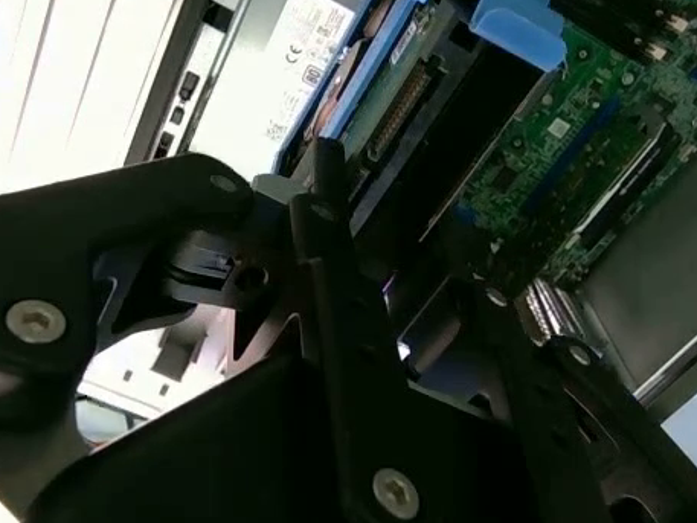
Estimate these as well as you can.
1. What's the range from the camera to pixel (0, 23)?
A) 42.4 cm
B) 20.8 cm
A) 42.4 cm
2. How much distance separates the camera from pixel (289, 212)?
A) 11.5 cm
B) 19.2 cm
A) 11.5 cm
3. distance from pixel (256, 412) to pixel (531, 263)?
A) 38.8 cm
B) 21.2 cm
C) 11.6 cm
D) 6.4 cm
A) 38.8 cm
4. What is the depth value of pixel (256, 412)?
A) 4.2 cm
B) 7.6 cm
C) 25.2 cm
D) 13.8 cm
B) 7.6 cm
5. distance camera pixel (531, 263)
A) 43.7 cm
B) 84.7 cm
A) 43.7 cm
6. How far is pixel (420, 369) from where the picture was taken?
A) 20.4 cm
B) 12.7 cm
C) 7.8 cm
B) 12.7 cm
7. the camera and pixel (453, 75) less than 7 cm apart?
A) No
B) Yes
A) No
